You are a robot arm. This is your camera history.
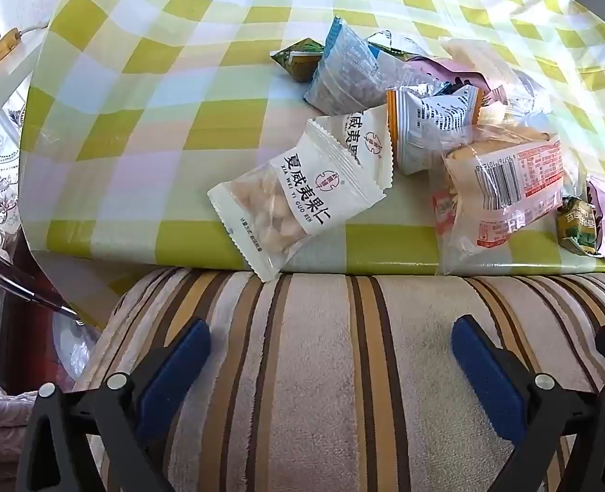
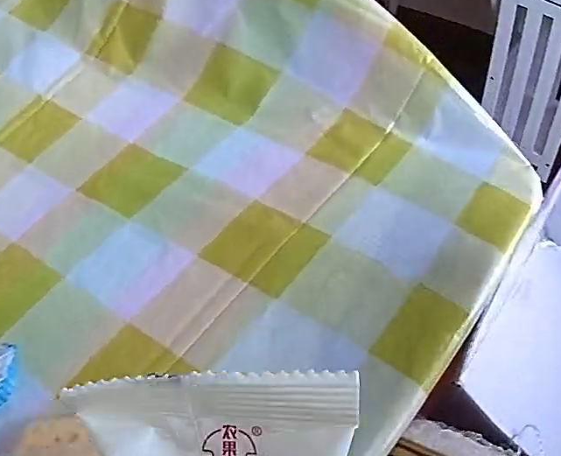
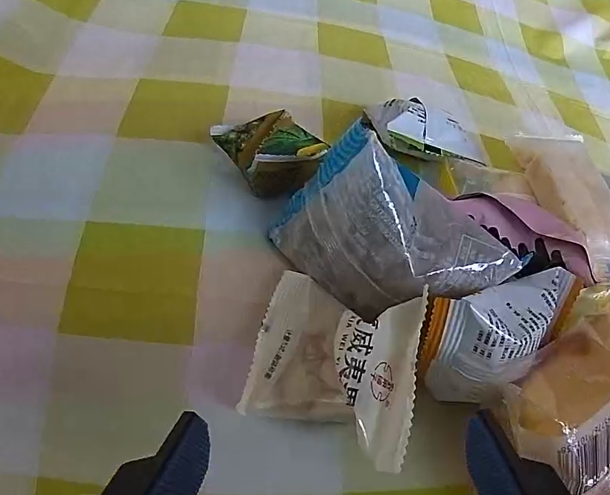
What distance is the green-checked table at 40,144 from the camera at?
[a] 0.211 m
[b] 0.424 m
a
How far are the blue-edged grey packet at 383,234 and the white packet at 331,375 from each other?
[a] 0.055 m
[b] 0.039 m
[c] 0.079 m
a
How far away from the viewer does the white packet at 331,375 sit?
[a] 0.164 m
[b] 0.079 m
a
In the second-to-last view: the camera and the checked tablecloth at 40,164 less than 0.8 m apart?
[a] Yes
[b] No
a
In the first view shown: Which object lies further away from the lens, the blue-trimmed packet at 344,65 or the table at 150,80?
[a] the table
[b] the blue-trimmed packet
a
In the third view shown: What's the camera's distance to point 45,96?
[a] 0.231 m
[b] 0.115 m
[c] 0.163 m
a
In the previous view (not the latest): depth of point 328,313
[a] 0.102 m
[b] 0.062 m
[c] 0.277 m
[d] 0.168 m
c
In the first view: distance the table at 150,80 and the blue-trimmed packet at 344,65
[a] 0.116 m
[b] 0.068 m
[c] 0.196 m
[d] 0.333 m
c
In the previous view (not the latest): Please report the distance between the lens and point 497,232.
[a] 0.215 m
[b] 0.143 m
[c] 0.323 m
c
